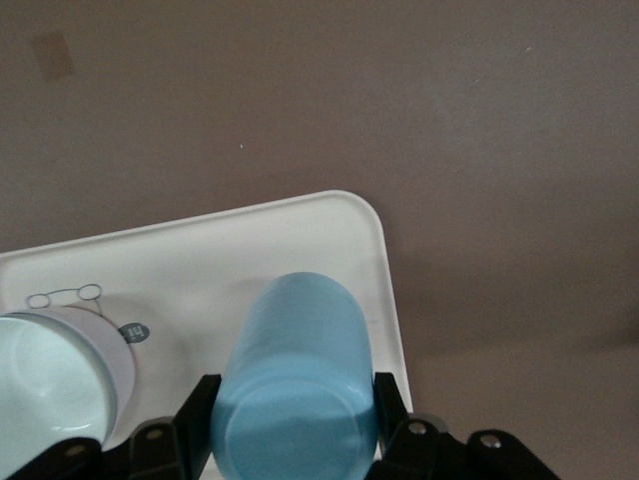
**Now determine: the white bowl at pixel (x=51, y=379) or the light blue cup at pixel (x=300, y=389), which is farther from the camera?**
The white bowl.

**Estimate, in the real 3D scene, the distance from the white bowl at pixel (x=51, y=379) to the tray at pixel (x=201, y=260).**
Approximately 14.2 centimeters.

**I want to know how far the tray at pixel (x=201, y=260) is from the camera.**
Approximately 28.4 centimeters.

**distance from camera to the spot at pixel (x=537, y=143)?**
Approximately 27.2 centimeters.

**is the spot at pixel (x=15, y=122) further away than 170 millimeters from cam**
Yes.

